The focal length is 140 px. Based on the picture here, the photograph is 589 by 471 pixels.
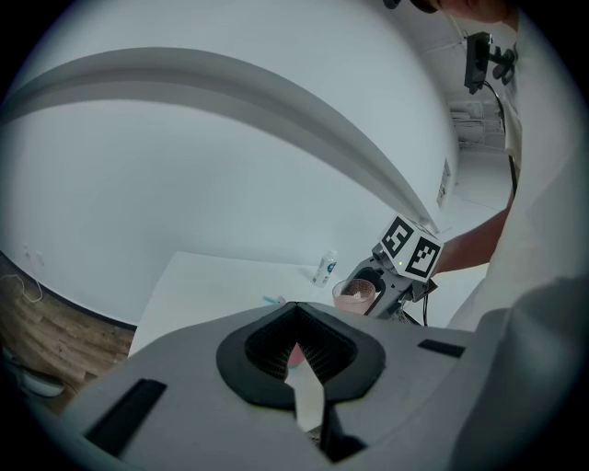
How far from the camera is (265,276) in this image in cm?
55.6

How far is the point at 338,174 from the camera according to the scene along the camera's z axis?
70.3 cm

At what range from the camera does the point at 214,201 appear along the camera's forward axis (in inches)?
20.38

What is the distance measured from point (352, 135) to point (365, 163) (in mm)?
258

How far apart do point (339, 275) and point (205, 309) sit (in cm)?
90.0

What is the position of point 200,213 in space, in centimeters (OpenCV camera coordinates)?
(-39.6, -9.1, 50.8)

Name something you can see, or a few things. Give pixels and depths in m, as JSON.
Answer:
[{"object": "cup", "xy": [355, 294], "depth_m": 0.263}]

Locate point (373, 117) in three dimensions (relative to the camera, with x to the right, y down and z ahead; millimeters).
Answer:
(370, -566, 490)

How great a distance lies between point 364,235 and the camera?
0.96 metres

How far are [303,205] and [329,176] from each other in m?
0.22

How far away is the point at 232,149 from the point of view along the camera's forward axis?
476mm

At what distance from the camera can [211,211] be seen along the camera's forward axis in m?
0.52

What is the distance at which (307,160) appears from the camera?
61.4 cm

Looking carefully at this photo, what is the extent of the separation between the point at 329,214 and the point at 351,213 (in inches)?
6.94

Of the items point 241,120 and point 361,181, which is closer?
point 241,120

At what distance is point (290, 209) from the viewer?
2.183 feet

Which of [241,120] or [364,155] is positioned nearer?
[241,120]
